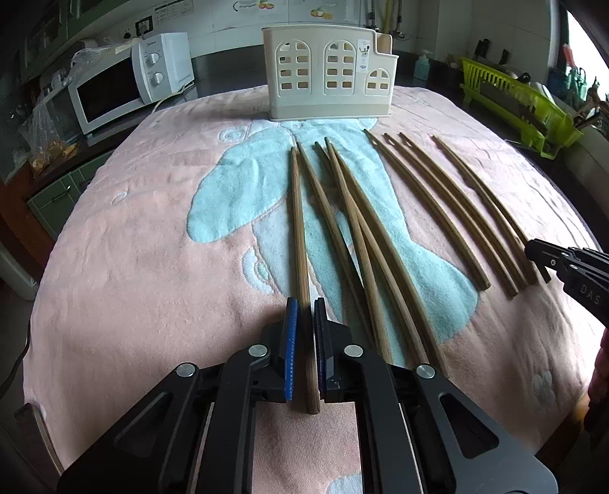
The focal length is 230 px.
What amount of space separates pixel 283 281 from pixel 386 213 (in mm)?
99

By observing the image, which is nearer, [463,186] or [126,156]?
[463,186]

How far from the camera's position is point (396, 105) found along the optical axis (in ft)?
1.22

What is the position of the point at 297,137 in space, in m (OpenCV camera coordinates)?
(-0.012, -0.130, 0.262)

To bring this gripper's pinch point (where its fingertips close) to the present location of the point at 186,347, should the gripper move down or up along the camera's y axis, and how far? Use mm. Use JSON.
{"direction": "down", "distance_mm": 24}

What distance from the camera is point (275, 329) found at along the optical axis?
9.5cm

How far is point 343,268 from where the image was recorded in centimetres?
15.0

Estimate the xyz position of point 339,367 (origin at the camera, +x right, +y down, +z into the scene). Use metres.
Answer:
(0.011, 0.042, 0.073)

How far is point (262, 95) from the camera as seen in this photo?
40.4cm

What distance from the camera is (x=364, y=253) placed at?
0.491 ft

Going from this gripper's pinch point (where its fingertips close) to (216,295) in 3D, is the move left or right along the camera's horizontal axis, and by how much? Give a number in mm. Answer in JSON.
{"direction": "left", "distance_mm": 56}

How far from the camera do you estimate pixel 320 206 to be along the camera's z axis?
185 mm

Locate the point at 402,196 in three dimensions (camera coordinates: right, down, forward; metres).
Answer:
(0.085, -0.044, 0.195)

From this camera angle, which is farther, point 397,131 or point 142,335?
point 397,131

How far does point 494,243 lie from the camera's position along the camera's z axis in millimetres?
159

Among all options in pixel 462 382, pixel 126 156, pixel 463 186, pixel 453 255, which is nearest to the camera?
pixel 462 382

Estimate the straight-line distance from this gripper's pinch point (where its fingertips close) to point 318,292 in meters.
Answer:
0.01

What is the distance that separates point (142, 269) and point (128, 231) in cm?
5.5

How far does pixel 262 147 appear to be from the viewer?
246mm

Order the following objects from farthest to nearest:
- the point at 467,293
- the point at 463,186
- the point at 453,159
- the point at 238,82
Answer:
the point at 238,82
the point at 453,159
the point at 463,186
the point at 467,293

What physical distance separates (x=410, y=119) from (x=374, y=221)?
0.28 meters

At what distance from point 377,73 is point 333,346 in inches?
13.76

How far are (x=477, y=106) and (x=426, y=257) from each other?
84.7cm

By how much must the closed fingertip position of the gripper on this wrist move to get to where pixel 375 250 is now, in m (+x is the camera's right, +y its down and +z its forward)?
(0.046, -0.031, 0.022)

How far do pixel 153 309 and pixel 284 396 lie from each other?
113 millimetres

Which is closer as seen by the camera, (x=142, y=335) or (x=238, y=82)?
(x=142, y=335)

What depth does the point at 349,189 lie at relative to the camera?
0.648 ft
